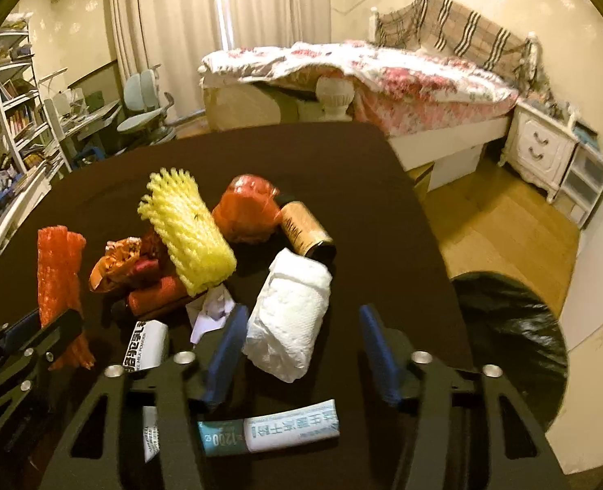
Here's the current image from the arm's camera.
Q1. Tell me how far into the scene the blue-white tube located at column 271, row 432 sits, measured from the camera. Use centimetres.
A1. Approx. 9.2 cm

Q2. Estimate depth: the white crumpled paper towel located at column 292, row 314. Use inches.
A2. Approx. 4.4 in

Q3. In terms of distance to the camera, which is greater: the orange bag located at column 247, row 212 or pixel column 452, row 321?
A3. The orange bag located at column 247, row 212

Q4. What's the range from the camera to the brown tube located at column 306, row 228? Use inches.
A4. Approx. 6.6 in

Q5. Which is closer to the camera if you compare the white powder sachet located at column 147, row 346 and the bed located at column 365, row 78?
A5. The white powder sachet

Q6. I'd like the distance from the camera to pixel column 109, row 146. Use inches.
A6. Approx. 75.3 in

